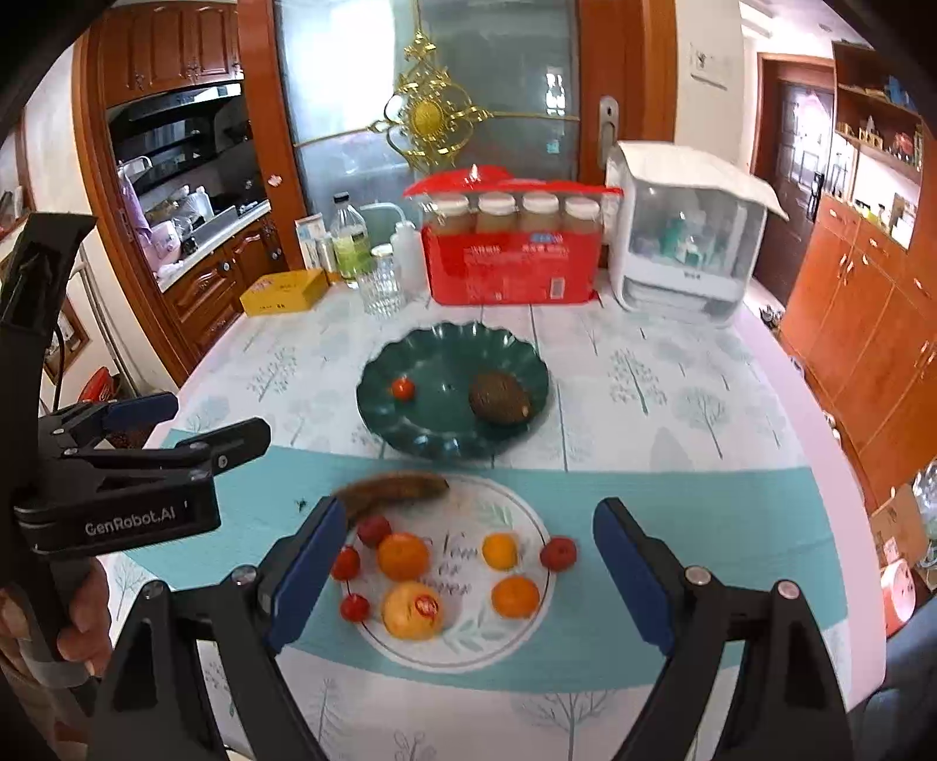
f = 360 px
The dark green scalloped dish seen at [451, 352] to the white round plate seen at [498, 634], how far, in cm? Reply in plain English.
Measured in 3D, the distance from the dark green scalloped dish seen at [451, 352] to the white round plate seen at [498, 634] is 37 cm.
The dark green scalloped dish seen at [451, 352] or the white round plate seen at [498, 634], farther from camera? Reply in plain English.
Of the dark green scalloped dish seen at [451, 352] and the white round plate seen at [498, 634], the one farther from the camera is the dark green scalloped dish.
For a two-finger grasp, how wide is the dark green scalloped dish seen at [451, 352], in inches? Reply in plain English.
The width across the dark green scalloped dish seen at [451, 352] works out to 9 in.
